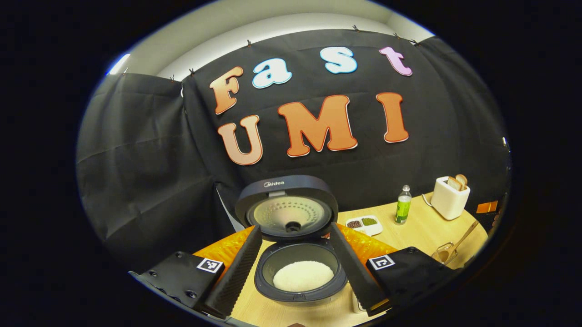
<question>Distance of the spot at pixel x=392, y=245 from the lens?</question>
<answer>38.8 cm</answer>
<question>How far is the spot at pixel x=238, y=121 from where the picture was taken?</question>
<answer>83.6 cm</answer>
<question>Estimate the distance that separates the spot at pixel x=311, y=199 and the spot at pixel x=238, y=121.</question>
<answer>77.5 cm</answer>
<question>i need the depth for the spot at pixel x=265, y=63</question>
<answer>68.5 cm</answer>
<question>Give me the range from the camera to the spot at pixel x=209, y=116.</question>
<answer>89.2 cm</answer>
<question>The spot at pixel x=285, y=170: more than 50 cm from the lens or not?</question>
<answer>Yes</answer>
